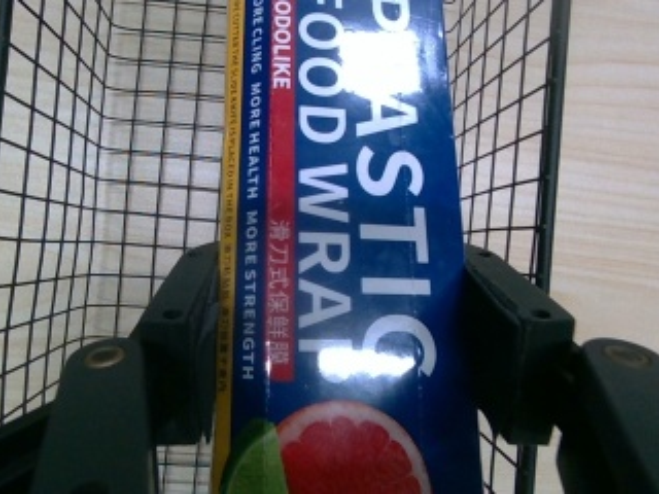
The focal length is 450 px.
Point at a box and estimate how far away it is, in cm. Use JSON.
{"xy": [349, 416], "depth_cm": 7.1}
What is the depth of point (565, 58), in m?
0.119
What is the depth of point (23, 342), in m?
0.185
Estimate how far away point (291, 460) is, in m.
0.068
